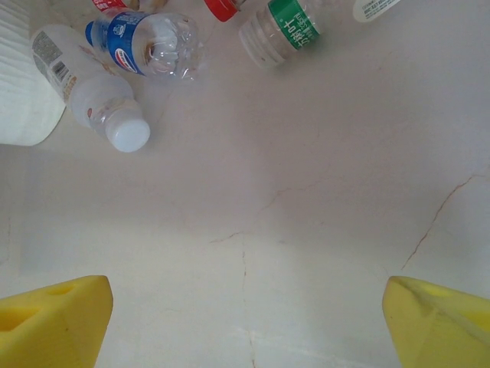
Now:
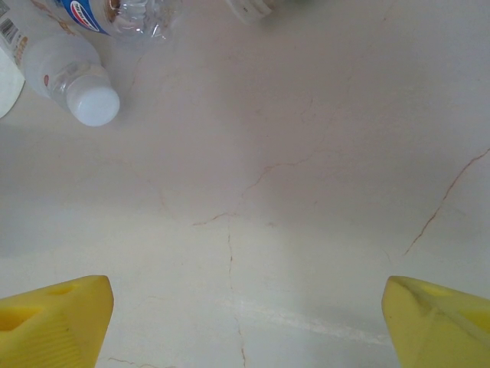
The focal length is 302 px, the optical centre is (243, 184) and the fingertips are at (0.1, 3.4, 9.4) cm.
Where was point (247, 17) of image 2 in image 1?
[264, 65]
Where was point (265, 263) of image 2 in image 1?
[276, 278]
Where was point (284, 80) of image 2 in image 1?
[294, 117]
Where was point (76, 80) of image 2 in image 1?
[114, 112]
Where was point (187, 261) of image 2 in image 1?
[204, 276]
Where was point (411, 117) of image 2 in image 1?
[404, 150]
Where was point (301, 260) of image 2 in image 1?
[309, 275]
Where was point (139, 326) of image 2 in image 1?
[155, 338]
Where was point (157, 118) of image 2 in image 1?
[182, 146]
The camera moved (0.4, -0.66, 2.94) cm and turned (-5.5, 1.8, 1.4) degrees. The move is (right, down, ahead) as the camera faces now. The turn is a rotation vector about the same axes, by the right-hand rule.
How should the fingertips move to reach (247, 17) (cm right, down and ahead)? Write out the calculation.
Match in image 1: (264, 65)
Lens distortion: small
With the camera's turn undone = (264, 65) rotated by (5.5, -1.8, -1.4) degrees = (252, 30)
Shift in y = 30 - 17 = 13 px
Pixels from centre = 30 - 184 = -154 px
Depth = (focal length * move down - pixels from centre * move ahead) / shift = (302 * (-0.66) - (-154) * 2.94) / 13 = (-199.32 - (-452.76)) / 13 = 253.44 / 13 = 19.5 cm
Right of the camera = (x - centre x) * depth / focal length = (247 - 243) * 19.5 / 302 = 0.3 cm
Down from the camera = (y - centre y) * depth / focal length = (17 - 184) * 19.5 / 302 = -10.8 cm
Offset = (right, down, depth) - fingertips = (0.3, -10.8, 19.5) - (0.1, 3.4, 9.4) = (0.2, -14.2, 10.1) cm
If I closed now, would that point be between the fingertips? no
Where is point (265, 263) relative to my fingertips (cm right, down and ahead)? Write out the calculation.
Match in image 1: (276, 278)
Lens distortion: small
With the camera's turn undone = (276, 278) rotated by (5.5, -1.8, -1.4) degrees = (268, 246)
Shift in y = 246 - 263 = -17 px
Pixels from centre = 246 - 184 = 62 px
Depth = (focal length * move down - pixels from centre * move ahead) / shift = (302 * (-0.66) - 62 * 2.94) / (-17) = (-199.32 - 182.28) / (-17) = -381.6 / (-17) = 22.4 cm
Right of the camera = (x - centre x) * depth / focal length = (265 - 243) * 22.4 / 302 = 1.6 cm
Down from the camera = (y - centre y) * depth / focal length = (263 - 184) * 22.4 / 302 = 5.9 cm
Offset = (right, down, depth) - fingertips = (1.6, 5.9, 22.4) - (0.1, 3.4, 9.4) = (1.5, 2.5, 13.0) cm
If I closed now, would that point be between the fingertips? no
